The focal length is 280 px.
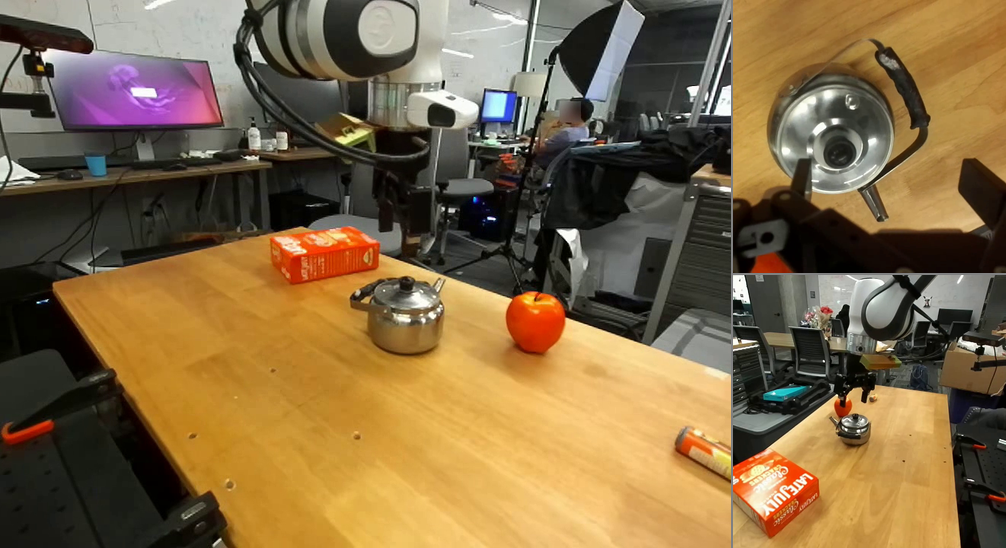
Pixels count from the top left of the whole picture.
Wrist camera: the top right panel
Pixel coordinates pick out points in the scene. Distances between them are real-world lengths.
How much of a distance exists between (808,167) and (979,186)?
0.286ft

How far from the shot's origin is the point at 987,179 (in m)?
0.142

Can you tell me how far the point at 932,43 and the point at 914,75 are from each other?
0.114 ft

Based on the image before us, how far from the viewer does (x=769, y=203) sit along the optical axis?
109mm

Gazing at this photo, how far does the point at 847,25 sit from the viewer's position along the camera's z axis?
0.859 ft

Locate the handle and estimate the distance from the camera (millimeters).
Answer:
(905, 88), 232 millimeters

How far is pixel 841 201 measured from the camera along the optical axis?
0.339m

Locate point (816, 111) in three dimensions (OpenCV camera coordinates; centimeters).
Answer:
(-4.0, -1.8, 20.6)

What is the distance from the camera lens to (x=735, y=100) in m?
0.262

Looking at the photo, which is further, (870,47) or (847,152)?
(870,47)

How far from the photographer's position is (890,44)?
279 mm

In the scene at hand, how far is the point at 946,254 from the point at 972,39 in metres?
0.262

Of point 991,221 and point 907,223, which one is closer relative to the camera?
point 991,221

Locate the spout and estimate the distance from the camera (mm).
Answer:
(873, 201), 269 mm

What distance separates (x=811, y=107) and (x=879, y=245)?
0.144 metres

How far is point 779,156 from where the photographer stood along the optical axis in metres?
0.219

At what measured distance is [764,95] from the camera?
26.7 centimetres

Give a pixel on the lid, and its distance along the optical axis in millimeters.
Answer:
(831, 131), 208 millimeters

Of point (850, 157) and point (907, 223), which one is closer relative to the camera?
point (850, 157)

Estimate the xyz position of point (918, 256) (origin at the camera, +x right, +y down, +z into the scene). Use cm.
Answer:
(1.5, 3.6, 8.7)
